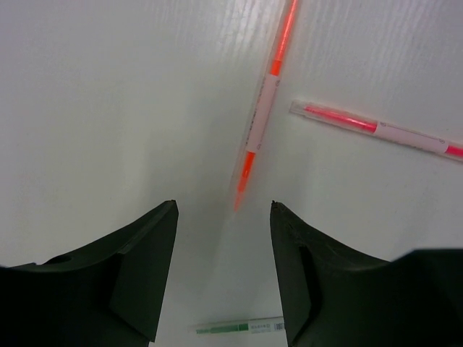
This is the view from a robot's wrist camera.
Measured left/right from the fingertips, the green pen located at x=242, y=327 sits 1.4 cm right.
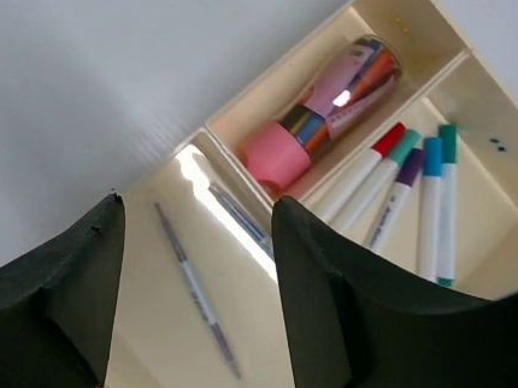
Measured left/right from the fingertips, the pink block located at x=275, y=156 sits 4.7 cm right.
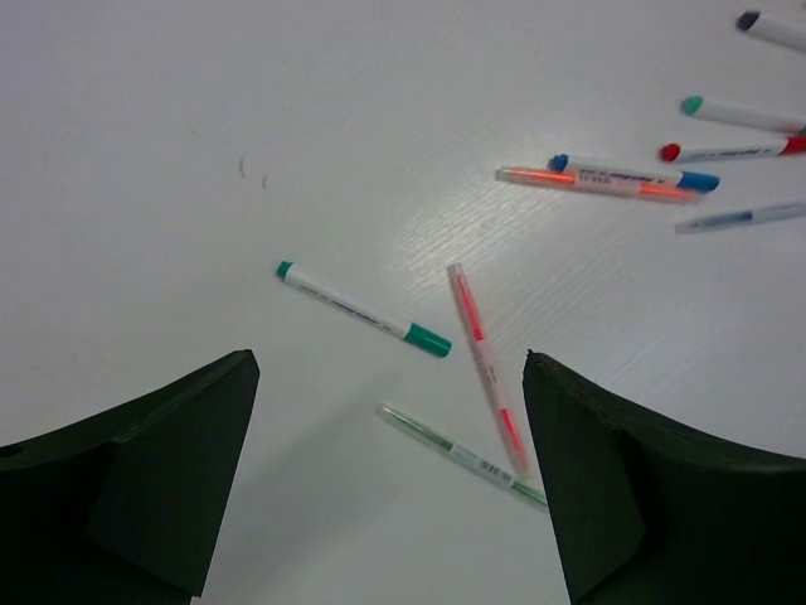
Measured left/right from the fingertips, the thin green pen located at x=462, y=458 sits 4.3 cm right.
